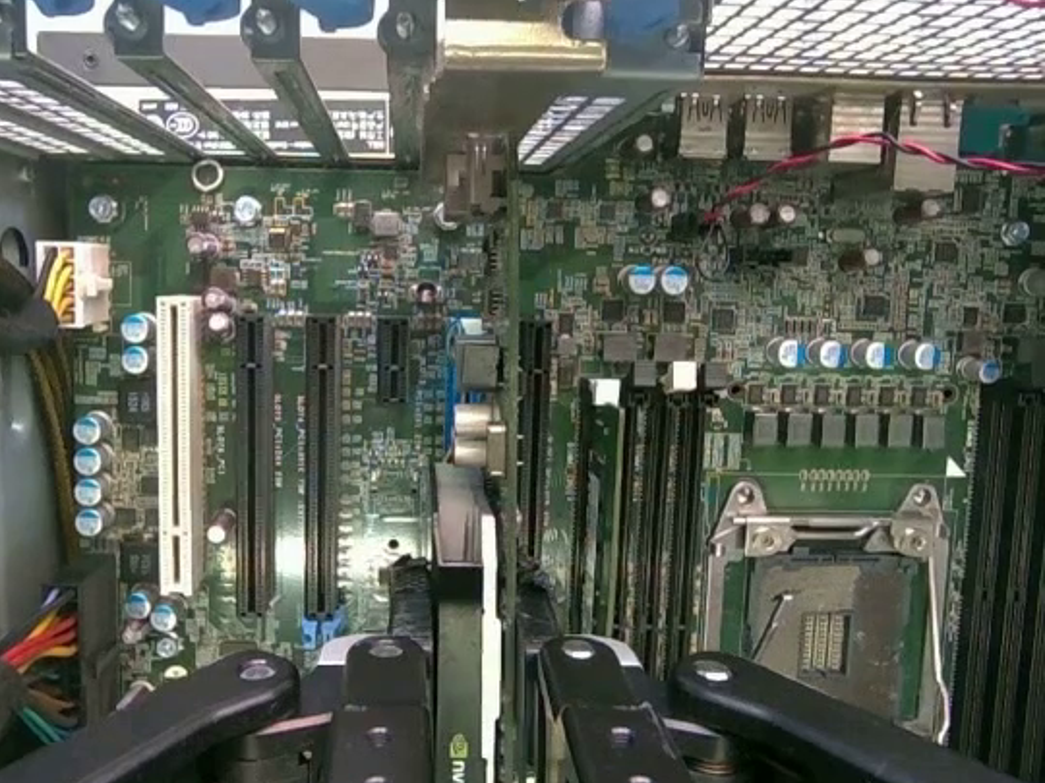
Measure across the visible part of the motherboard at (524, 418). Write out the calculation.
Actual size ≈ 27.4 cm
Edges: (76, 387), (976, 451)
Size in the image = sqrt((976 - 76)^2 + (451 - 387)^2) = 902 px
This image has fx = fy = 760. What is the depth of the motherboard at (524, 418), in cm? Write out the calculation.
Depth = focal length * actual size / size in the image = 760 * 27.4 / 902 = 23.1 cm
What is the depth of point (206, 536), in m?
0.227
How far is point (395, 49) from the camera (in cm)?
11.4
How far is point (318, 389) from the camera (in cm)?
22.4
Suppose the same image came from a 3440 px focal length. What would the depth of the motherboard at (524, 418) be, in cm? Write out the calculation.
Depth = focal length * actual size / size in the image = 3440 * 27.4 / 902 = 104.5 cm
